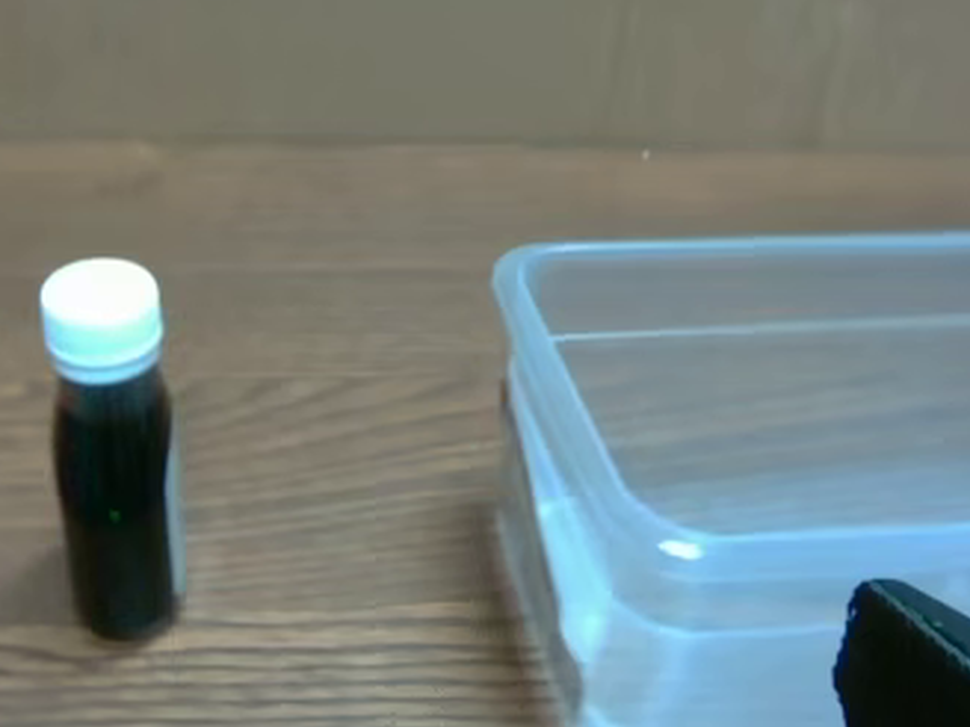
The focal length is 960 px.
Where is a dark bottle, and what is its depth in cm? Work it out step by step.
Position in the image: (116, 453)
Edges: (53, 454), (171, 444)
Apparent span = √((171 − 53)² + (454 − 444)²) = 118 px
Actual span ≈ 3.1 cm
Depth = focal length × actual span / apparent span = 960 × 3.1 / 118 = 25.2 cm
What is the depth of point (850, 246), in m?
0.306
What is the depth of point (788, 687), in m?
0.227
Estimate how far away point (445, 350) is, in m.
0.427
